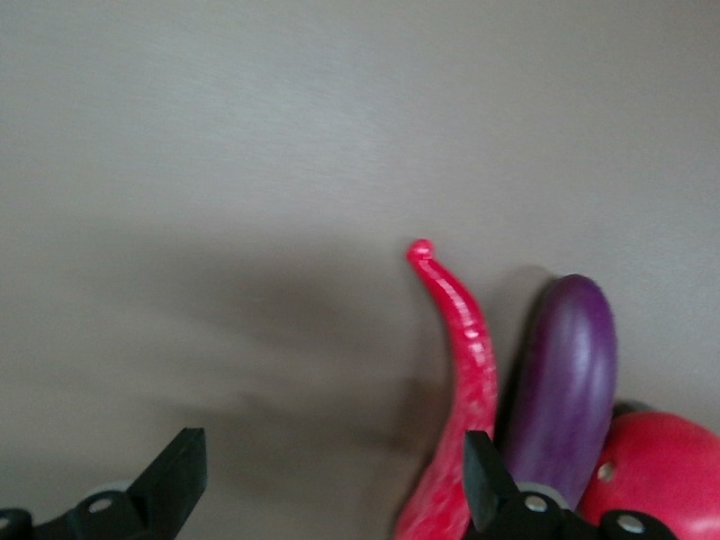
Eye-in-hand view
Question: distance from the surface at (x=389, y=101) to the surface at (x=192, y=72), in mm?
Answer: 85

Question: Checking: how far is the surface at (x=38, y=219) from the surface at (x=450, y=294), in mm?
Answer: 182

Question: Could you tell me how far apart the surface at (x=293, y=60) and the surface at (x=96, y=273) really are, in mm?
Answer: 127

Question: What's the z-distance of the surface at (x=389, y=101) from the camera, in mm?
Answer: 193

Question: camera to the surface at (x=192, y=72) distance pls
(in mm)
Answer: 182

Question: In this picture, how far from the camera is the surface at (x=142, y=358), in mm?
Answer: 199

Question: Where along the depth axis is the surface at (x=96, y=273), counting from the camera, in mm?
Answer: 190

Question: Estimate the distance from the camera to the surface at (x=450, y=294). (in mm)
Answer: 202

